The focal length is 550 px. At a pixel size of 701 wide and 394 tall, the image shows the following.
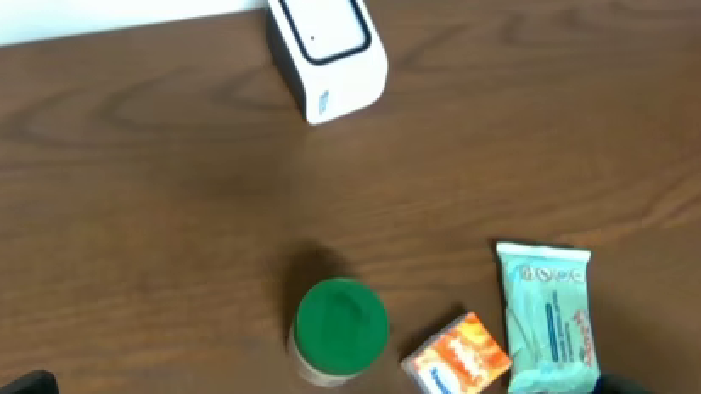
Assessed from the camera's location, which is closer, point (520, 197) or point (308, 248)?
point (308, 248)

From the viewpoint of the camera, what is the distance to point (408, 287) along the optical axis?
49.5 centimetres

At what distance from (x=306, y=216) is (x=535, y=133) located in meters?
0.266

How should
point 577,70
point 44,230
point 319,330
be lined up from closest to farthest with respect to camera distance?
point 319,330 < point 44,230 < point 577,70

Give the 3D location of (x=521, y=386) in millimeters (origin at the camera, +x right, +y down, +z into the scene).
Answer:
(140, 156, 457)

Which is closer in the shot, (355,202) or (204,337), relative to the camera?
(204,337)

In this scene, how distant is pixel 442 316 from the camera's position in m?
0.489

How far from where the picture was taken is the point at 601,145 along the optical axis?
60.5cm

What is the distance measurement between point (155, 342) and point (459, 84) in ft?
1.323

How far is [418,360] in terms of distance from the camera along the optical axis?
0.436 metres

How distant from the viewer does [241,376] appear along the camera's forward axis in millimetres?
437

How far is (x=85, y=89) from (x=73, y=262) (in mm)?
179

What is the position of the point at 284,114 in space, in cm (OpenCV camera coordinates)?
(-6.7, -8.2, 55.2)

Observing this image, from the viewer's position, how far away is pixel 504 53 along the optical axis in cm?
63.9

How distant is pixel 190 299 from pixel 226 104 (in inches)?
7.88

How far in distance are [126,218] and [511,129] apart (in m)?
0.395

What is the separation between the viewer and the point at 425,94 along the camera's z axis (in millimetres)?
594

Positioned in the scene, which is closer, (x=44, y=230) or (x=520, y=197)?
(x=44, y=230)

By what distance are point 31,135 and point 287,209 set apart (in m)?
0.248

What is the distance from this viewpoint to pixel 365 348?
38.4 cm

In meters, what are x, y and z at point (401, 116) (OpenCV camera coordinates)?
(0.052, -0.083, 0.576)

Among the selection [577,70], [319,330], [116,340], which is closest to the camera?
[319,330]

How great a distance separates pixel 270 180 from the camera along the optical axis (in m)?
0.517
